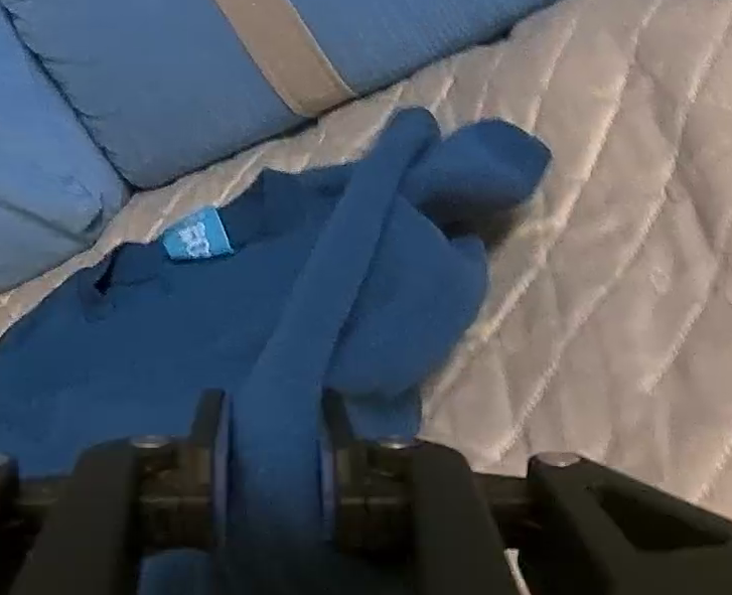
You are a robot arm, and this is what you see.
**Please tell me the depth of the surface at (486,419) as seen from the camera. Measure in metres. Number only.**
0.305

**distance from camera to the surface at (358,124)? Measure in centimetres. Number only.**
49.5

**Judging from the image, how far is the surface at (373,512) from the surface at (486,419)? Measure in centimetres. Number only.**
22.1

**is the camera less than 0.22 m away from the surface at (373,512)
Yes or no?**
Yes

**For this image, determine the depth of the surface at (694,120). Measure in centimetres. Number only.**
32.2

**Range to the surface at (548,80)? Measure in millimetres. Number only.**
389

